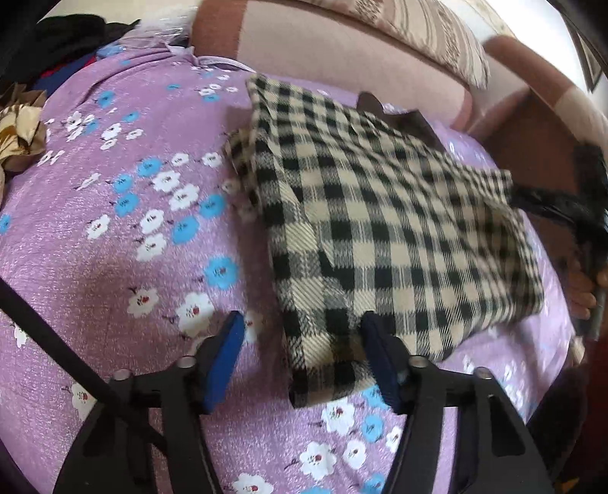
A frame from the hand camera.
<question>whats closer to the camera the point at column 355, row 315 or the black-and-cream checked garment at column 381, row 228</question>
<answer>The point at column 355, row 315.</answer>
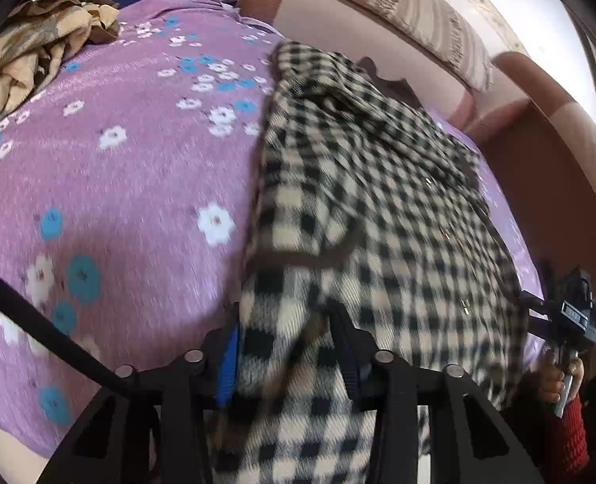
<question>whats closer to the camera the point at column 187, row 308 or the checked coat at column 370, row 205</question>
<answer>The point at column 187, row 308.</answer>
